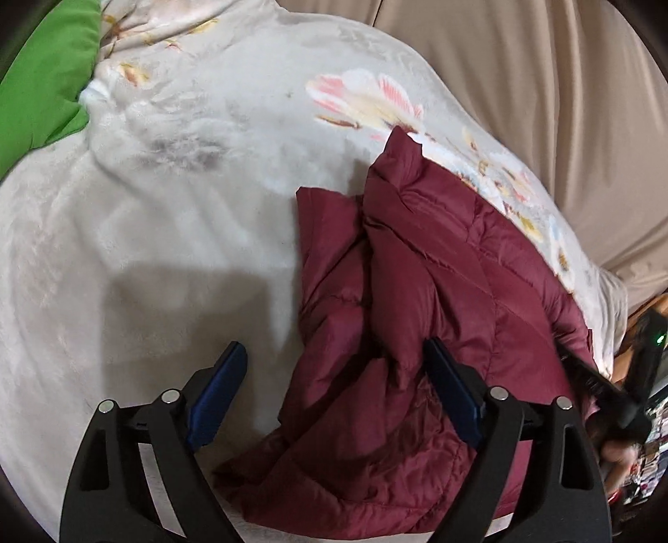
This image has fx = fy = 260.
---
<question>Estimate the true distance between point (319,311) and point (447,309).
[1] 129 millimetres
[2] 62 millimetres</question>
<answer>2</answer>
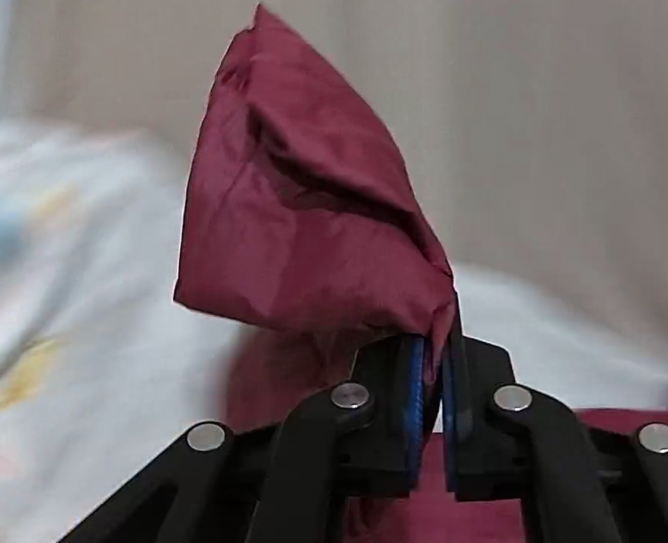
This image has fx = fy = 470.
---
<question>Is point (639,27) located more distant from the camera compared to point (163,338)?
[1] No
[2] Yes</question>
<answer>1</answer>
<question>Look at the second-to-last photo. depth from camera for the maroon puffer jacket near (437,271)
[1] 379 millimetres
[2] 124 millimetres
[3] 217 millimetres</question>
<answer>2</answer>
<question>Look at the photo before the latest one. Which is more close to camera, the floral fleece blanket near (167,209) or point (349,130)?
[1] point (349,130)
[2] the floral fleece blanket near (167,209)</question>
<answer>2</answer>
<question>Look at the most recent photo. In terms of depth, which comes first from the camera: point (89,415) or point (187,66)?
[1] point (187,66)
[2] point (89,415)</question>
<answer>2</answer>
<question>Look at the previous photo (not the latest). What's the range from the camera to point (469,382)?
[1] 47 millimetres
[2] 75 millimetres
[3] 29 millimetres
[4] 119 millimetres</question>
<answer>2</answer>
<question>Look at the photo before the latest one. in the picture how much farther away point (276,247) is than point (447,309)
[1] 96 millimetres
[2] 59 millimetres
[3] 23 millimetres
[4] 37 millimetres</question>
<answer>3</answer>
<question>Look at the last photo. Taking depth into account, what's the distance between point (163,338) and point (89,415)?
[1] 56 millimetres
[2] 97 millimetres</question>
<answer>2</answer>
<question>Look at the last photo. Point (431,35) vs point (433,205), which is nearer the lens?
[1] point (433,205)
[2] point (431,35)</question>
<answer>2</answer>
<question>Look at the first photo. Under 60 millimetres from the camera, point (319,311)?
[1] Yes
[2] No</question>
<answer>2</answer>
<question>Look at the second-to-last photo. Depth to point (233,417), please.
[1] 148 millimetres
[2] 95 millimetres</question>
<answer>2</answer>
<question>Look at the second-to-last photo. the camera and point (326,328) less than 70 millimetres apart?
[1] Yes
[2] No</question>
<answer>2</answer>
